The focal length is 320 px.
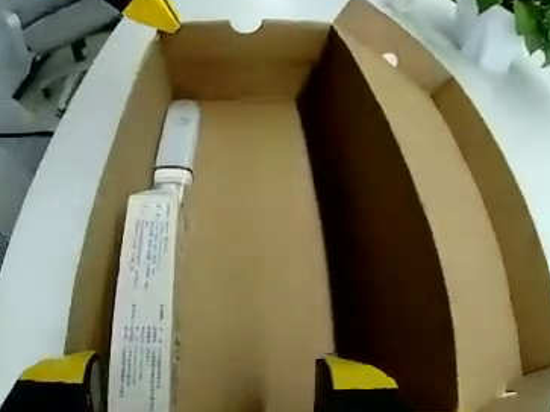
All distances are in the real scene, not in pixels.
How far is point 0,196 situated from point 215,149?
8.56 inches

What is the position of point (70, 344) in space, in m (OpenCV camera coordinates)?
(-0.076, 0.055, 0.096)

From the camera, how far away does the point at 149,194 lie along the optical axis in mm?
160

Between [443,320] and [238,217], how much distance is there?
154 mm

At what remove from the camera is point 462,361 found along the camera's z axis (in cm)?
10.7

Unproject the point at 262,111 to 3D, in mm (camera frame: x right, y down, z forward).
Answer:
(-9, -89, 296)

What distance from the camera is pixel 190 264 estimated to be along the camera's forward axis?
0.20m

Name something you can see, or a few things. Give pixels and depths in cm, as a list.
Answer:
- tube (179,141): 23.0 cm
- white carton (147,305): 12.8 cm
- brown cardboard box (314,229): 23.0 cm
- open shoe box (375,229): 18.7 cm

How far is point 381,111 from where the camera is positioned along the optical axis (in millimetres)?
184

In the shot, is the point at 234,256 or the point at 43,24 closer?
the point at 234,256

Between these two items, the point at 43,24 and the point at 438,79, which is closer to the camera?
the point at 438,79

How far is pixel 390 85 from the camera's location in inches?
9.05

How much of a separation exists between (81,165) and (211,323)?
18.4 cm

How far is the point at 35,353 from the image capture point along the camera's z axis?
0.505 ft

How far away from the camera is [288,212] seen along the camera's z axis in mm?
236

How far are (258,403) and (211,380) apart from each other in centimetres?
3.1

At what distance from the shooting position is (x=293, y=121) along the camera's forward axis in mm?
292

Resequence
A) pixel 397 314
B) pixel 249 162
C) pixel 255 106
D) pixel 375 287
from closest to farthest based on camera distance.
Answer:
1. pixel 397 314
2. pixel 375 287
3. pixel 249 162
4. pixel 255 106
